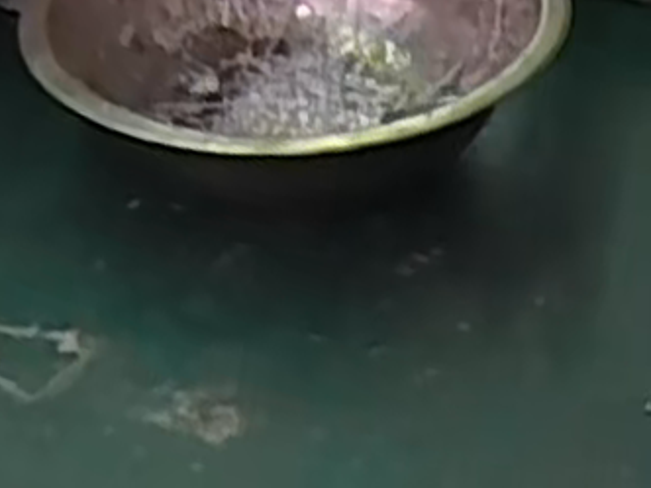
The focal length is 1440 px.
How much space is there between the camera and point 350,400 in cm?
28.8

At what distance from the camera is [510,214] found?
345mm

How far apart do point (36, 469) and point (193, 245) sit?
0.07 m

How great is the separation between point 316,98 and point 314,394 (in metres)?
0.11

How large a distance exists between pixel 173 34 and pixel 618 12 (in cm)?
13.8

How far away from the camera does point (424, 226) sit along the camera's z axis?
1.098ft

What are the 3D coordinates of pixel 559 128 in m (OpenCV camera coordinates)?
(0.062, -0.031, 0.379)

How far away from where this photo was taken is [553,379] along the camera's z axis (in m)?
0.29

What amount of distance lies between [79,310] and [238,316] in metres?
0.03

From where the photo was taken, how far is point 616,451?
0.28 metres

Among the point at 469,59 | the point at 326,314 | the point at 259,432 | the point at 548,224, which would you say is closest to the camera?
the point at 259,432

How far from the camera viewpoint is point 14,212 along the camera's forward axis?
342 millimetres

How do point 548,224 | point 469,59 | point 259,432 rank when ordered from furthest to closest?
point 469,59, point 548,224, point 259,432

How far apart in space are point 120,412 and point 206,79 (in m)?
0.13

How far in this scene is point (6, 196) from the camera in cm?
34.8

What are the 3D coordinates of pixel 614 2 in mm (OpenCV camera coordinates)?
(89, -74, 437)

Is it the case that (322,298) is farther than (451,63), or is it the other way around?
(451,63)

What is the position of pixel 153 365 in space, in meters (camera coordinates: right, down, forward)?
(-0.035, 0.025, 0.295)

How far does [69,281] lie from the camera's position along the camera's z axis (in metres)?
0.32

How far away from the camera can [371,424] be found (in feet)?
0.93

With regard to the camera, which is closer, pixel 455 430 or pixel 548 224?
pixel 455 430

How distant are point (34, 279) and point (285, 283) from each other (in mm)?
56

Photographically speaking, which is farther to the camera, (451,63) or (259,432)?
(451,63)
